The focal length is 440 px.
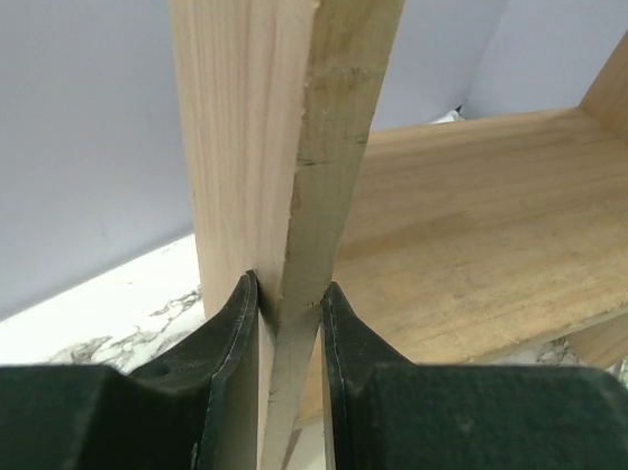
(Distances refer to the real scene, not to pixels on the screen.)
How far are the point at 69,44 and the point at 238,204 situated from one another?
0.270 metres

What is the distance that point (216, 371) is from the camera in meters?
0.075

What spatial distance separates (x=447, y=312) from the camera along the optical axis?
9.89 inches

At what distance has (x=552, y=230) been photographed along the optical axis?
303 millimetres

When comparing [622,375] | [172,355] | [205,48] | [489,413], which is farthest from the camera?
[622,375]

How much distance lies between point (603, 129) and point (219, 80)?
39.1 cm

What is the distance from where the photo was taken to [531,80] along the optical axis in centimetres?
71.9

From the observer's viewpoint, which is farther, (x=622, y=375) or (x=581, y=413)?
(x=622, y=375)

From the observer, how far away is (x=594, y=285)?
0.274m

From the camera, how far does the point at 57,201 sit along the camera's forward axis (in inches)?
15.80

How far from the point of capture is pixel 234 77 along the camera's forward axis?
12.1 centimetres

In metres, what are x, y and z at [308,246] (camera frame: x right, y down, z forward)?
(-0.001, 0.003, 0.105)

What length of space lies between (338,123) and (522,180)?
0.980 ft

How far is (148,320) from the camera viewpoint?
46.1cm

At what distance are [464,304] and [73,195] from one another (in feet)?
1.168

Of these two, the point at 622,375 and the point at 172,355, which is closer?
the point at 172,355

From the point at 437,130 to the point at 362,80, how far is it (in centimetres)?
31.4

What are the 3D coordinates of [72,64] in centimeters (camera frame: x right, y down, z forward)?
(-18.5, -13.1, 33.4)

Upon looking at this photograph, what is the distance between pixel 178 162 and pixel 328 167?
40.6 cm

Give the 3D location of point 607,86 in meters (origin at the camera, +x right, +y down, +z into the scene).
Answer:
(0.257, -0.130, 0.380)

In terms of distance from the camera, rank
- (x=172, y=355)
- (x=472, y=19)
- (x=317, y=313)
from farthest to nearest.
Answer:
(x=472, y=19)
(x=317, y=313)
(x=172, y=355)

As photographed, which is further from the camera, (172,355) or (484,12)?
(484,12)

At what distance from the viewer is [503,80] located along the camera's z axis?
0.756 metres
